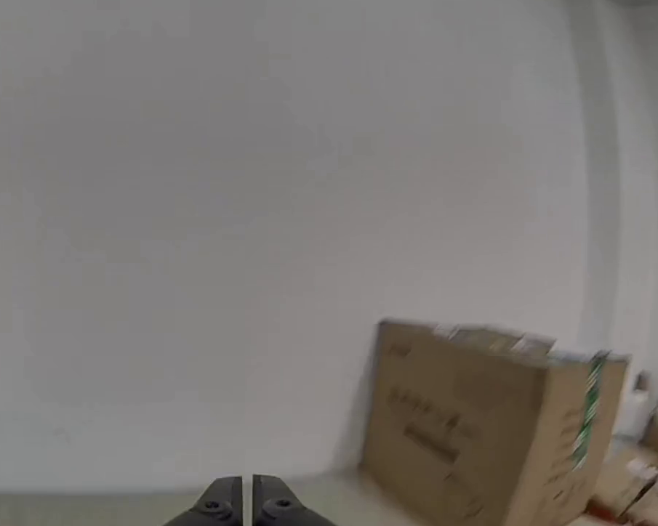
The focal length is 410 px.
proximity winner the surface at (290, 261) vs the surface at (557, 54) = the surface at (290, 261)
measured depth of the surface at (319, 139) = 46.4 in
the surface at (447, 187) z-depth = 56.9 in
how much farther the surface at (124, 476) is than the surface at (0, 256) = 5.6 in
